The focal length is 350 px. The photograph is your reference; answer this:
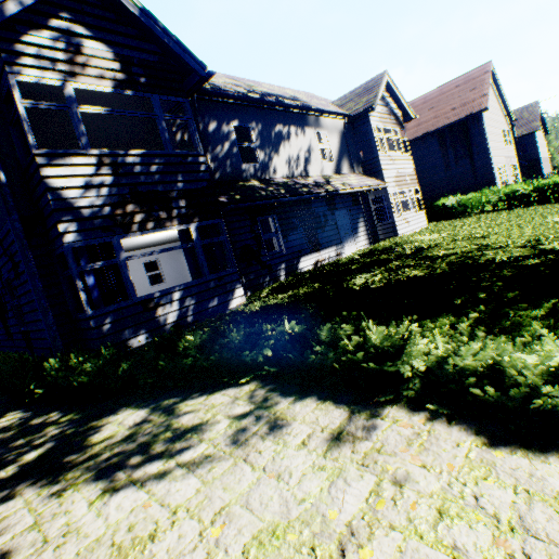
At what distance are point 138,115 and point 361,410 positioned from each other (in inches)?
344

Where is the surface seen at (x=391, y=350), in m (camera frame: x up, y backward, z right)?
(-0.85, -4.18, 1.37)

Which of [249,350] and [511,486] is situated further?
[249,350]

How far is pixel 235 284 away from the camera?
1028cm

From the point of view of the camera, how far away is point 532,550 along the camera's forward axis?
6.97 feet

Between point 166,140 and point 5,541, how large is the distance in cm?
855

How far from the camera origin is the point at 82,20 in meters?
8.16

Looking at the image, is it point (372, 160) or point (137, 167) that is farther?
point (372, 160)

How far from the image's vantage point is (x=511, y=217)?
1696 cm

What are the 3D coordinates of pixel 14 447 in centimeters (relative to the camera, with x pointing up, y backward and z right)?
(-251, -542, -394)

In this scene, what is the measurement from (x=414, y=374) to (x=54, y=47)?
9.71m

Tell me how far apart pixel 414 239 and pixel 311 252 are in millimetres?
5082

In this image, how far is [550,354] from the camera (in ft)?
9.97

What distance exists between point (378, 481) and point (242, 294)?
7.83 metres

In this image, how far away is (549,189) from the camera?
20026mm

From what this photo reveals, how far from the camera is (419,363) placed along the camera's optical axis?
155 inches

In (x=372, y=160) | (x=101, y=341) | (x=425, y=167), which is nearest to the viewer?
(x=101, y=341)

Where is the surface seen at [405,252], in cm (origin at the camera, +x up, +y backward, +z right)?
(102, -1280, 476)

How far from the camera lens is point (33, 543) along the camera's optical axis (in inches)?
124

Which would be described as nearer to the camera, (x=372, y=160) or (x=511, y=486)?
(x=511, y=486)

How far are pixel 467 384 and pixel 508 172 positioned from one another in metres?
32.4

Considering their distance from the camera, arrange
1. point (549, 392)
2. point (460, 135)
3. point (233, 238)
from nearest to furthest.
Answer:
point (549, 392), point (233, 238), point (460, 135)

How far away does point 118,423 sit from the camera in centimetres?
519
